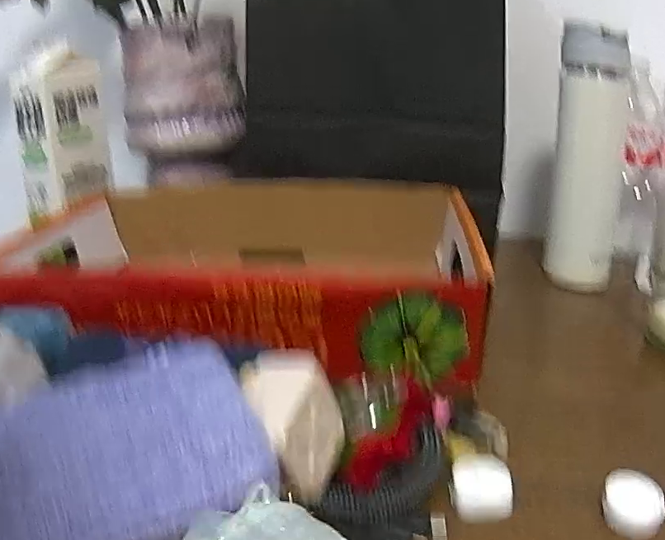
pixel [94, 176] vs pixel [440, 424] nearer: Pixel [440, 424]
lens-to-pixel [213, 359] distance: 0.240 meters
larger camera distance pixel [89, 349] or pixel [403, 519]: Pixel [89, 349]
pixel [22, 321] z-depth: 0.338 meters
